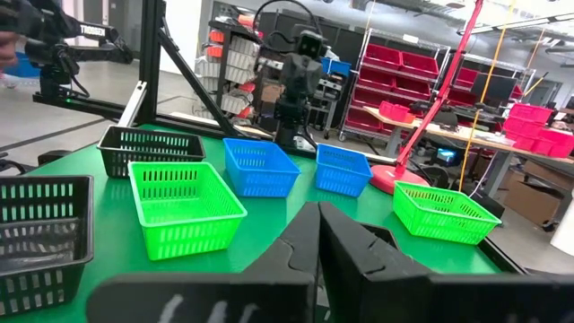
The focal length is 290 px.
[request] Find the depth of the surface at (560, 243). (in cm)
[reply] 263.7 cm
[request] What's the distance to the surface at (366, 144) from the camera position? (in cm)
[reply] 459.0 cm
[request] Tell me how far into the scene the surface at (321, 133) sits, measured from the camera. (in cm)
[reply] 460.2 cm
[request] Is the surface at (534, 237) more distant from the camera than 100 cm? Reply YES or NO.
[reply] YES
